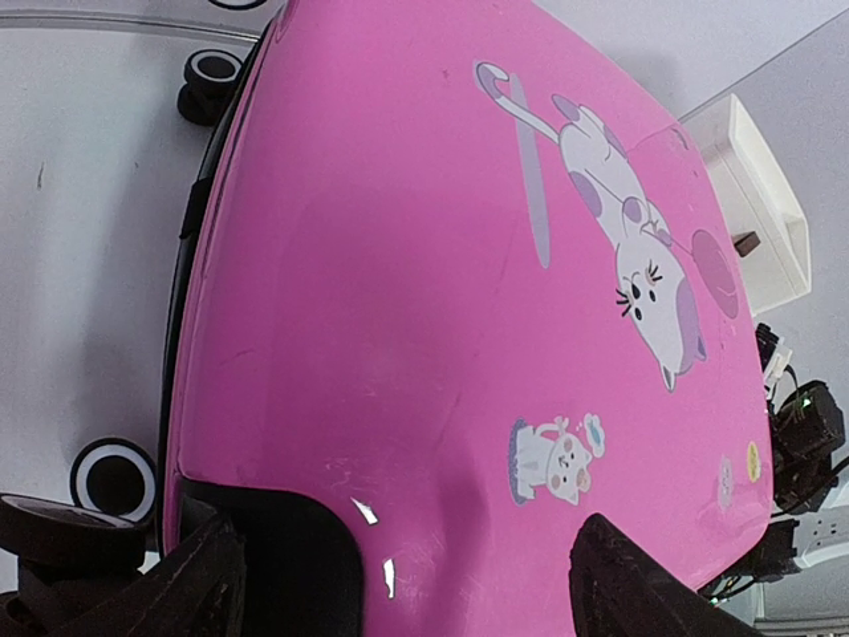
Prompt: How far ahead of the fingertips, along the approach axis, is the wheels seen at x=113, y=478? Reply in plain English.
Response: Depth-wise, along the approach, the wheels seen at x=113, y=478 lie in front of the fingers by 95 millimetres.

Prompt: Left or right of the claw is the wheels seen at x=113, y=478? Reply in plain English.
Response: With respect to the fingers, the wheels seen at x=113, y=478 are located on the left.

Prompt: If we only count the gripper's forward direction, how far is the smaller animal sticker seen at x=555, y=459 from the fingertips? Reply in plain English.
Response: The remaining forward travel before the fingers are even with the smaller animal sticker seen at x=555, y=459 is 34 millimetres.

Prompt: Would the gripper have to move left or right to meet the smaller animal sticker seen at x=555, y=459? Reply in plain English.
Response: Relative to the gripper, the smaller animal sticker seen at x=555, y=459 is on the right.

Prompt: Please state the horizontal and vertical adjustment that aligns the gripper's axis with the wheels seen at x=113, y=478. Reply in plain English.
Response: The sideways and vertical offset from the gripper's axis to the wheels seen at x=113, y=478 is 181 millimetres to the left and 99 millimetres down.

